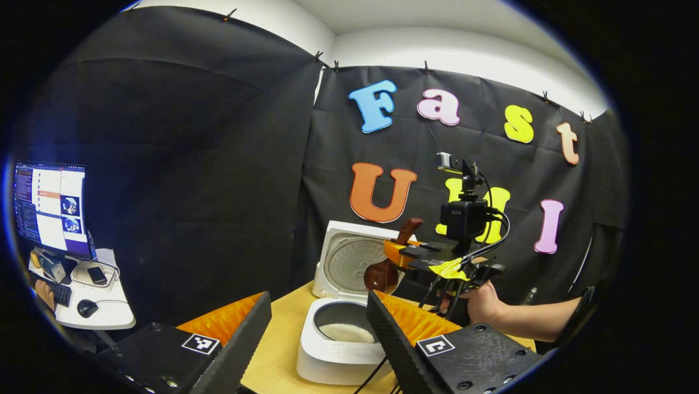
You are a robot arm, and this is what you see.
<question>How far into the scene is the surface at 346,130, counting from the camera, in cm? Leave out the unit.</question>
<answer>101.0</answer>
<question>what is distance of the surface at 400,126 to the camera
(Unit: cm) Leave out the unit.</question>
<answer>94.7</answer>
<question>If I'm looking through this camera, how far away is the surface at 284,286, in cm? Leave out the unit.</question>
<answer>99.5</answer>
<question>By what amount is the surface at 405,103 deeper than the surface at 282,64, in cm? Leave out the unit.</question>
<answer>16.1</answer>
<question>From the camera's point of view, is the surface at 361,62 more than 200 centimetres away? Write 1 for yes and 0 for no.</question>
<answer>0</answer>
